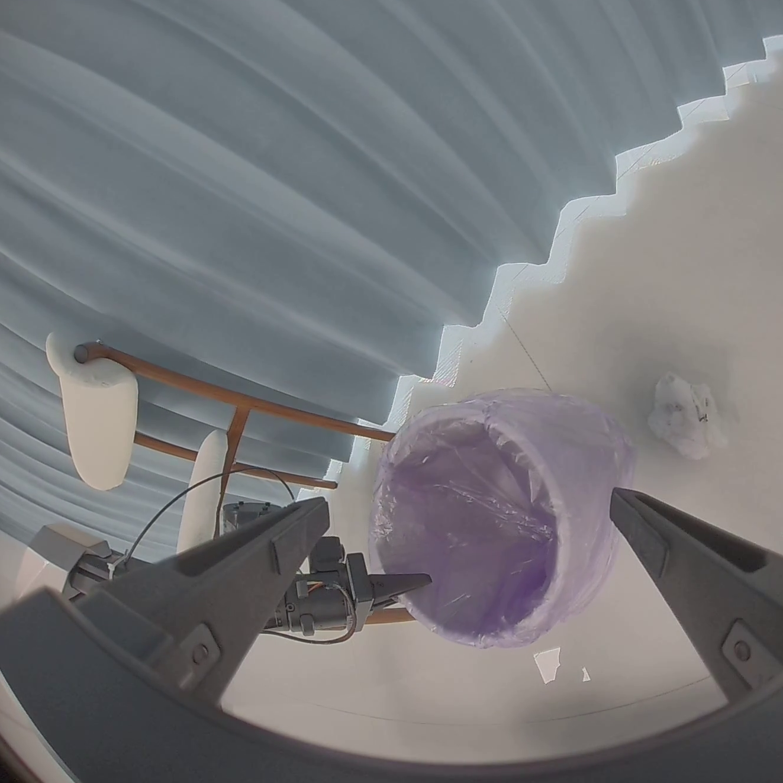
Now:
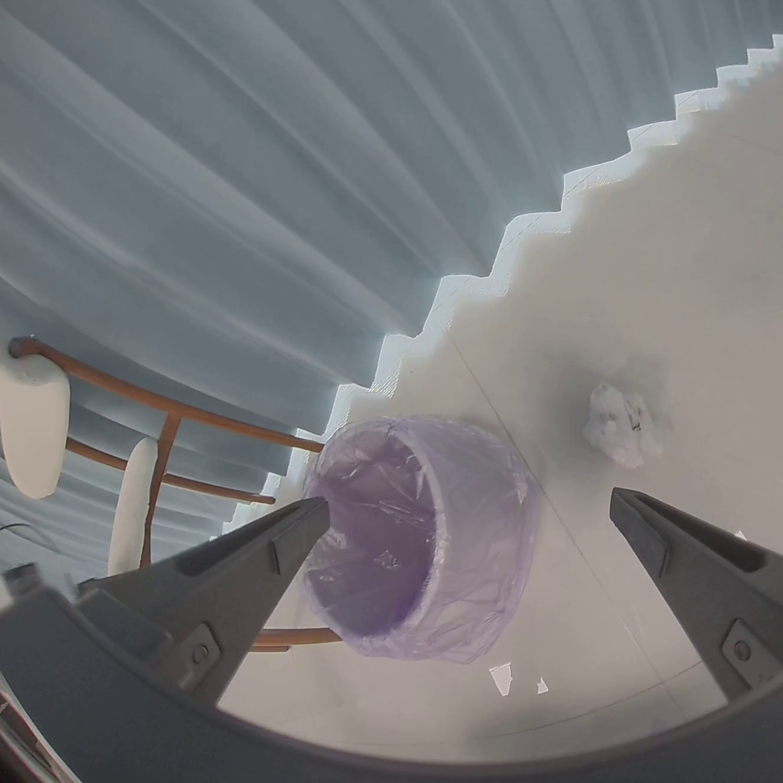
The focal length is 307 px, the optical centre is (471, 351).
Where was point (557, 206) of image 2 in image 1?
[611, 189]
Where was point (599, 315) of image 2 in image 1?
[662, 301]
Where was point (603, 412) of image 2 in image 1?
[669, 402]
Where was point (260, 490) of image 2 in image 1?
[323, 476]
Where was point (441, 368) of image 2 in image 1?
[502, 357]
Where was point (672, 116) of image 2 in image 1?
[722, 90]
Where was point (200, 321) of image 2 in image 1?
[265, 320]
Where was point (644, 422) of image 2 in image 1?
[711, 413]
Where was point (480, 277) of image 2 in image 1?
[537, 265]
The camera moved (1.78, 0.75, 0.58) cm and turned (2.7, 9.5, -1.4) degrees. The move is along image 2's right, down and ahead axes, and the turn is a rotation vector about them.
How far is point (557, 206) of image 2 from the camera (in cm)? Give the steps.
Match in image 1: (611, 189)
Lens distortion: too large to triangulate
Depth by eye ≈ 59.5 cm
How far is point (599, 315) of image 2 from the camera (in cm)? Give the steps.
Match in image 1: (662, 301)
Lens distortion: too large to triangulate
Depth by eye ≈ 47.1 cm
